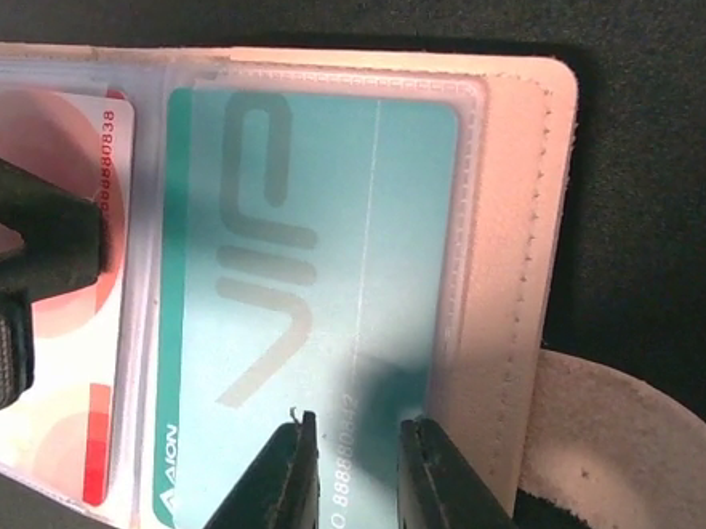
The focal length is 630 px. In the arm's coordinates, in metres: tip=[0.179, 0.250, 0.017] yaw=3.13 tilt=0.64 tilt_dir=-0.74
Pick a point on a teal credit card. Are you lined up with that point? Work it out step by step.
Teal credit card: pixel (316, 282)
Going straight down, the gripper lands at: (375, 441)
Offset right in the picture ≈ -0.010 m
Offset up in the picture ≈ 0.025 m
Picture right, in the arm's axes = (cos(yaw), sin(yaw)) = (cos(3.13), sin(3.13)) = (-1.000, 0.012)
Picture up, in the arm's axes = (-sin(yaw), cos(yaw)) = (-0.012, -1.000)
Move = offset right * picture right + offset up * picture up = -0.010 * (-1.000, 0.012) + 0.025 * (-0.012, -1.000) = (0.010, -0.025) m
New position = tip + move = (0.179, 0.250) + (0.010, -0.025) = (0.189, 0.225) m
Distance to move = sqrt(0.010^2 + (-0.025)^2) = 0.027 m
Lined up (within 0.02 m)? 0.027 >= 0.02, so no
